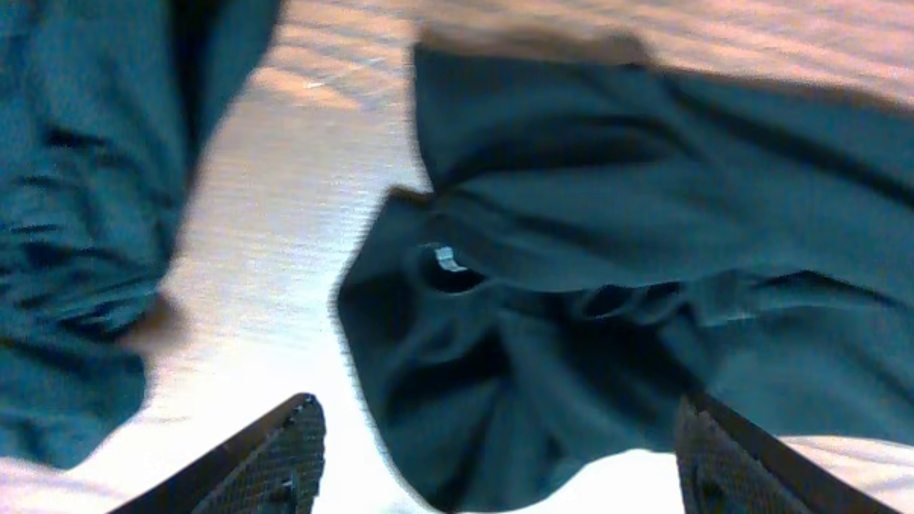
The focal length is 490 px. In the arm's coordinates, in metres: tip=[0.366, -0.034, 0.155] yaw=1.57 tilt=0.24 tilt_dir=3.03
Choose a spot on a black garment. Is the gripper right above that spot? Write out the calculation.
Black garment: pixel (685, 232)
Spot straight below the gripper: (479, 271)
Gap right in the image: about 0.085 m
Gap up in the image: about 0.014 m
Image right, in the arm's axes = (cos(yaw), sin(yaw)) = (cos(1.57), sin(1.57)) = (0.001, 1.000)
Image up, in the arm's axes = (-sin(yaw), cos(yaw)) = (-1.000, 0.001)
Move = gap right * image right + gap up * image up = 0.085 * (0.001, 1.000) + 0.014 * (-1.000, 0.001) = (-0.014, 0.085) m
Goal = tip + move = (0.366, -0.034) + (-0.014, 0.085) = (0.352, 0.051) m
Length of the move = sqrt((-0.014)^2 + 0.085^2) = 0.086 m
Lined up (within 0.02 m)? 0.086 >= 0.02, so no
